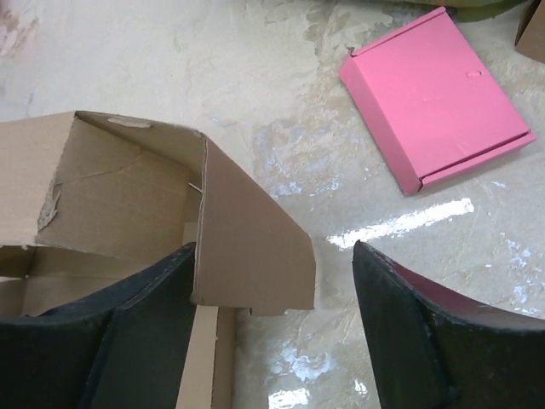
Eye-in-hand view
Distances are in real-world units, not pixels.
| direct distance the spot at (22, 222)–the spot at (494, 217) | 283 millimetres |
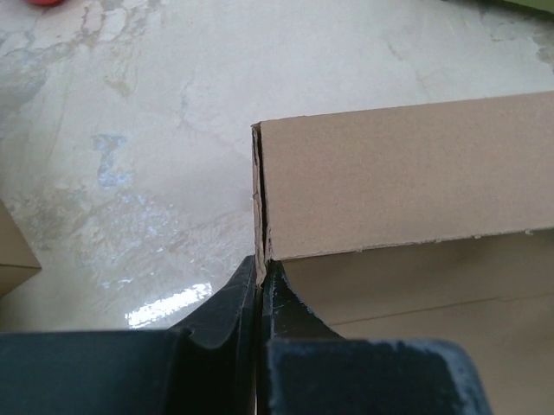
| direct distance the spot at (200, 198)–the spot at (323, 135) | 201 millimetres |
